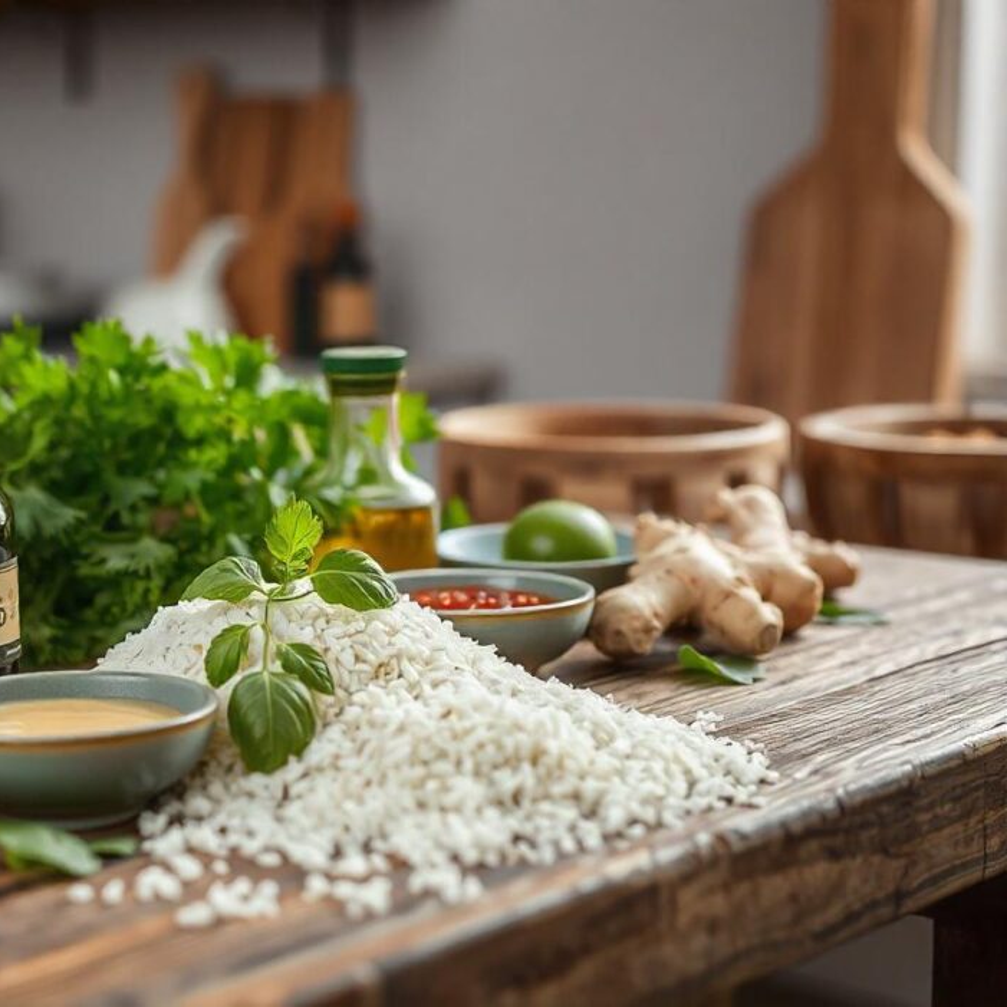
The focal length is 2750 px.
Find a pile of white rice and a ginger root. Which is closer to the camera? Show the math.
Pile of white rice: pixel (410, 767), depth ≈ 106.5 cm
Ginger root: pixel (721, 578), depth ≈ 132.8 cm
Compare the depths: 106.5 < 132.8
Answer: pile of white rice
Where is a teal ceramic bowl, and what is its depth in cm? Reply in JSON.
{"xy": [68, 760], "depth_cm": 103.7}
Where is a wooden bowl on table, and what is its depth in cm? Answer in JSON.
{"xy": [606, 454], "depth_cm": 160.1}
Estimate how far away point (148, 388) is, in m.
1.337
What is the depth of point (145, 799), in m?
1.067
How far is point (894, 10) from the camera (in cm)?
203.8
